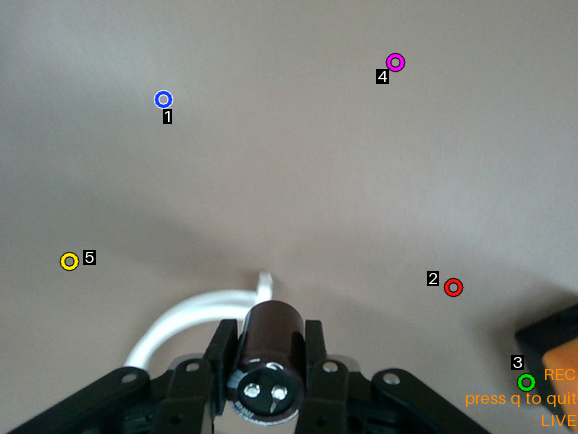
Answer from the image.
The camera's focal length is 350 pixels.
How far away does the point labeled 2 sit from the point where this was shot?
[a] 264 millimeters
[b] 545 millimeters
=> a
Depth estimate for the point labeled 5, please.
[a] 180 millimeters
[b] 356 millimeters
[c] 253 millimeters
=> c
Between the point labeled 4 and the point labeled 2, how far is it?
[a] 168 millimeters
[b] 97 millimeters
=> a
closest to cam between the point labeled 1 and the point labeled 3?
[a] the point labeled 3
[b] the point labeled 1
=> b
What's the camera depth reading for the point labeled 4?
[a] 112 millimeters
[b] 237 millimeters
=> b
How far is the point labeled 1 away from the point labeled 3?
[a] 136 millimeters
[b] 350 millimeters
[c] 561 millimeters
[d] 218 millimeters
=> b
